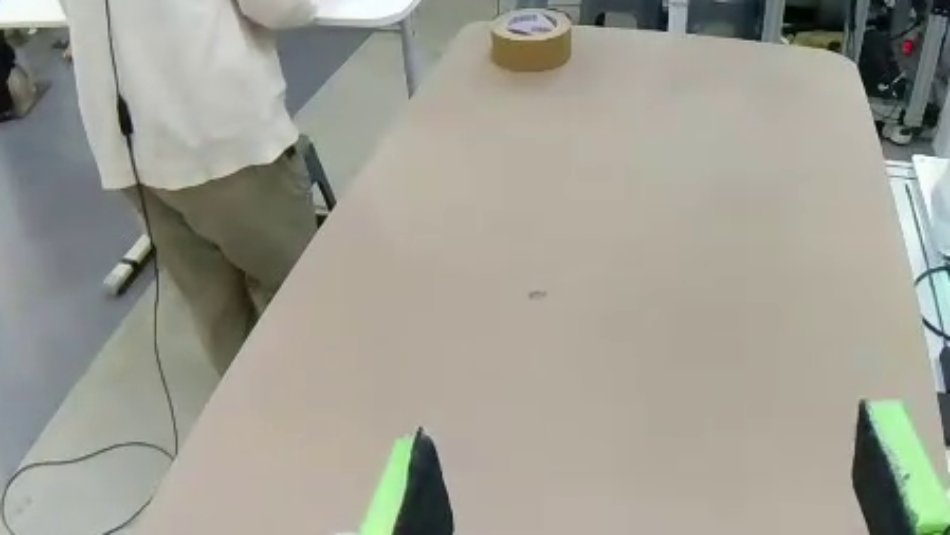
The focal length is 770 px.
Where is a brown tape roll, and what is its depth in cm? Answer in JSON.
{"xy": [532, 41], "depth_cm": 98.6}
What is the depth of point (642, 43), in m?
1.10
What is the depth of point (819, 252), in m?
0.73
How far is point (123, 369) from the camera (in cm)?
171.2
